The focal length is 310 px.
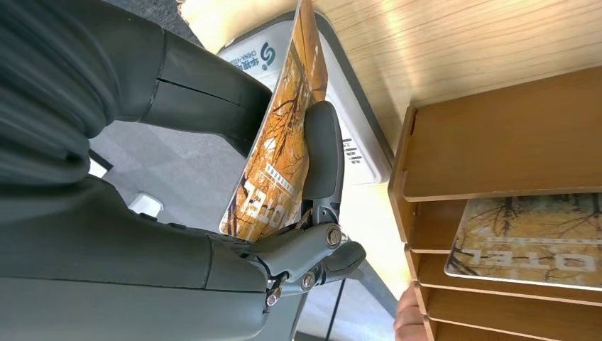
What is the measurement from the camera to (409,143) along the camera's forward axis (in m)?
0.172

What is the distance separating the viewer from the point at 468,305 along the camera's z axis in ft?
0.631

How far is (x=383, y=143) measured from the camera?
0.221 m

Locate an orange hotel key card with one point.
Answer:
[272,160]

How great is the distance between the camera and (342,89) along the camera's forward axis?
0.599 feet

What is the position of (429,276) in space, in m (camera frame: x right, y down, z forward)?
(0.079, 0.062, 0.185)

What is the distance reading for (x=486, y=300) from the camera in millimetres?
189

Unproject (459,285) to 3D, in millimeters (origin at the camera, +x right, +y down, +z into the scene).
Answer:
(93, 64, 176)

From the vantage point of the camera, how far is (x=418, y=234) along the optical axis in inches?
7.08

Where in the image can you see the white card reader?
(348, 135)

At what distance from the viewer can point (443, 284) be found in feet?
0.594

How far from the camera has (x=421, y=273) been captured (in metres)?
0.188
